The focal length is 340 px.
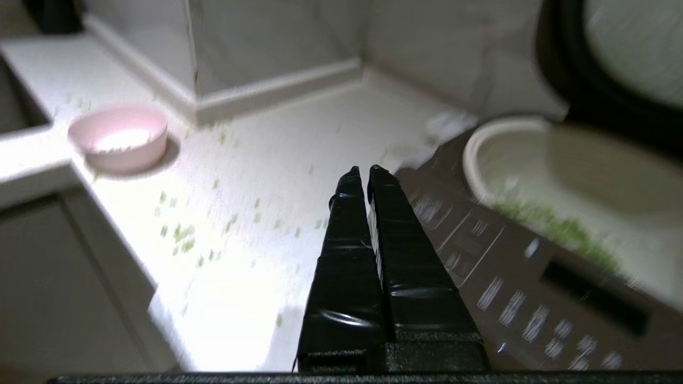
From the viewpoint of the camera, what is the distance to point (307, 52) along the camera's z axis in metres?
0.624

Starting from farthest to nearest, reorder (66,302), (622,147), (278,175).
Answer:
(66,302) → (278,175) → (622,147)

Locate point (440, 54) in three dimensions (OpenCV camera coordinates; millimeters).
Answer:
(184, -266, 647)

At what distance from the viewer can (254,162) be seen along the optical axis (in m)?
0.450

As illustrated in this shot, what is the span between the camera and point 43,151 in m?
0.455

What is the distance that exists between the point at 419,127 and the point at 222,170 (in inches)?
12.10

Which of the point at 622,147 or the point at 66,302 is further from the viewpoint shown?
the point at 66,302

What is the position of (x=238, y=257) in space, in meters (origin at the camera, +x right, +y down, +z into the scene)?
(-0.104, 0.063, 0.343)

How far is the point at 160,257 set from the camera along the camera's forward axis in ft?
1.107

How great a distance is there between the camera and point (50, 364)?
644mm

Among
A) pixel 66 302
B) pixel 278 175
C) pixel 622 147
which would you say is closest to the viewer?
pixel 622 147

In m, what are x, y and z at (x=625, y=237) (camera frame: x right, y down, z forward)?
(0.276, 0.042, 0.332)

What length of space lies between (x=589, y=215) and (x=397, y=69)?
0.483 m

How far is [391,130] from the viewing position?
534 millimetres

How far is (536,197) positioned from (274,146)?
32.9cm

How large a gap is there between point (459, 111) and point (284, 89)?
0.307 meters

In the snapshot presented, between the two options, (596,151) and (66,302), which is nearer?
(596,151)

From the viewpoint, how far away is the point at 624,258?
315 millimetres

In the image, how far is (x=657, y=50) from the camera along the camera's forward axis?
29.4cm

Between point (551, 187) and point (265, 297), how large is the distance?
31.1 centimetres

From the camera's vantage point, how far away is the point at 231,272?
0.329 metres

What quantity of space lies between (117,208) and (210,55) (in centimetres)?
26.0

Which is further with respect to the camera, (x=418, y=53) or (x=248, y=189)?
(x=418, y=53)
